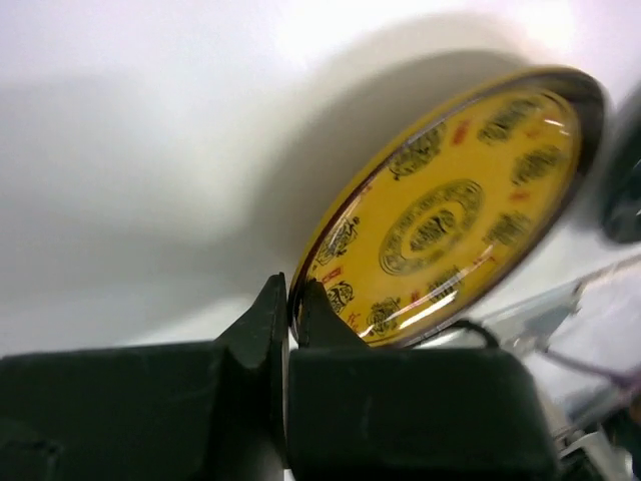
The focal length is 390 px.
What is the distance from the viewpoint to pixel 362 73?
4.67 inches

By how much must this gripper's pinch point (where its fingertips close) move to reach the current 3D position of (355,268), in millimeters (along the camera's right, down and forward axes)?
(20, -7, 20)

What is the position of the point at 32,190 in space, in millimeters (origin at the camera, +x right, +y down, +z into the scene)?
(-80, -14, 107)

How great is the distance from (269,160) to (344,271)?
5.9 cm

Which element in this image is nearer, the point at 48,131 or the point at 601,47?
the point at 48,131

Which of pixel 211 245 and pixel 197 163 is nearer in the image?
pixel 197 163

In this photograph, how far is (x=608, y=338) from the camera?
1.479 ft

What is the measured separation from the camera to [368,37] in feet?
0.365

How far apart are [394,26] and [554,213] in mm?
137

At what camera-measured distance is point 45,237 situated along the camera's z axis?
118 millimetres

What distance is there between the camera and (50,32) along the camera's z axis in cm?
8.5

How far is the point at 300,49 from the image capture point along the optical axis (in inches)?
4.21

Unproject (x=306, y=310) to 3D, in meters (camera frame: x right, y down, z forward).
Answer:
(-0.005, 0.019, 0.110)

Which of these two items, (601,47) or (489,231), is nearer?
(601,47)

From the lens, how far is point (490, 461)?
0.029 m

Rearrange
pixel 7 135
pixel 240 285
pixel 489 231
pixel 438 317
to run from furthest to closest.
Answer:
pixel 438 317
pixel 489 231
pixel 240 285
pixel 7 135

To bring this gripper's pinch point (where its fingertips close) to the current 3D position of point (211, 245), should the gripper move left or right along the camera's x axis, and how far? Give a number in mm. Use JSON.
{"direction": "left", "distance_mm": 35}

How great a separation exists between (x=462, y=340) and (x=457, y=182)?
16.4cm

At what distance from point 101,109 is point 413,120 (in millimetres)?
97

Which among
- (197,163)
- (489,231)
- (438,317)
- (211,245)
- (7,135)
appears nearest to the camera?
(7,135)

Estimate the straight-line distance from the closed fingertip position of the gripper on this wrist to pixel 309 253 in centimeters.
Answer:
2.5

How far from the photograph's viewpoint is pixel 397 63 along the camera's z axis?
0.121m

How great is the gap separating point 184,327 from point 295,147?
96mm

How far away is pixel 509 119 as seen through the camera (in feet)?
0.474

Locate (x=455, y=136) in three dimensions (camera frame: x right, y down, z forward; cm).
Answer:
(4.7, -3.7, 14.1)

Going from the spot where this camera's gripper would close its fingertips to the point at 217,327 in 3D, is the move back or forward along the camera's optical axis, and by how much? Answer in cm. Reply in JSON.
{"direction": "forward", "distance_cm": 3.2}

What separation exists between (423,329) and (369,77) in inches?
5.74
